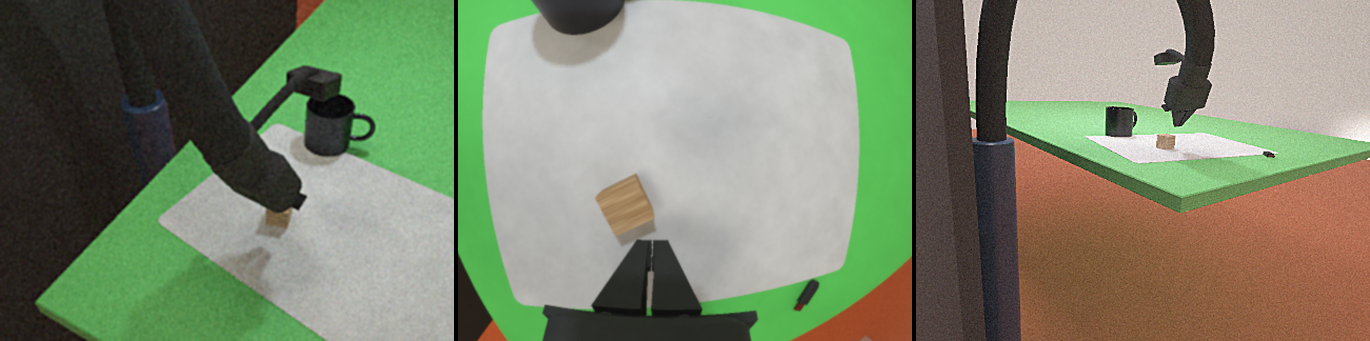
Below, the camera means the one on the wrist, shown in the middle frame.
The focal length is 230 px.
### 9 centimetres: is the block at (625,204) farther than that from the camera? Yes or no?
yes

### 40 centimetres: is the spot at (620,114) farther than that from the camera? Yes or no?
no

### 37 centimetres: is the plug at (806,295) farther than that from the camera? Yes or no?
no

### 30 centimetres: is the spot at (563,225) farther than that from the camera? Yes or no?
no

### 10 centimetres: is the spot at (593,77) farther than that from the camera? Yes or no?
yes

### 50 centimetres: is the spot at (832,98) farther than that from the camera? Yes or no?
no

